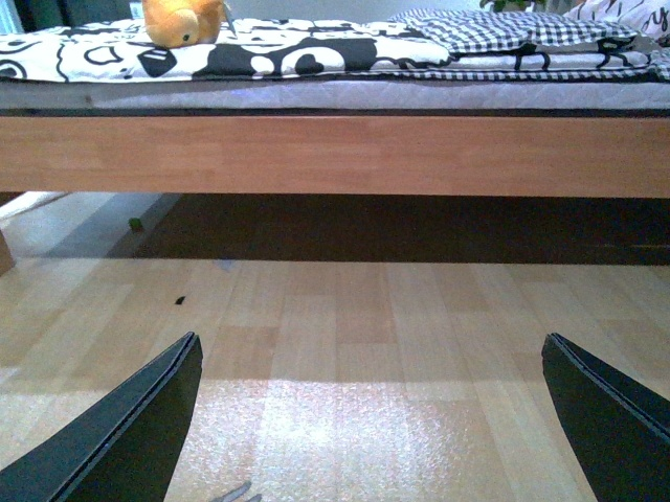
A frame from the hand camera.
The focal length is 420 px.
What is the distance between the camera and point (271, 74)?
0.809 metres

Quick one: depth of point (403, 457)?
0.641 metres

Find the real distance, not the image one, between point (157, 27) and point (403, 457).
0.940 metres

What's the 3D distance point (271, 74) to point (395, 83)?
0.241 metres

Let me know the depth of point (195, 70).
0.809 metres

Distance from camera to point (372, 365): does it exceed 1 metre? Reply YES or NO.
NO

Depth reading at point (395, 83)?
0.810 metres

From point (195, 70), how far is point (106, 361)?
0.599 metres

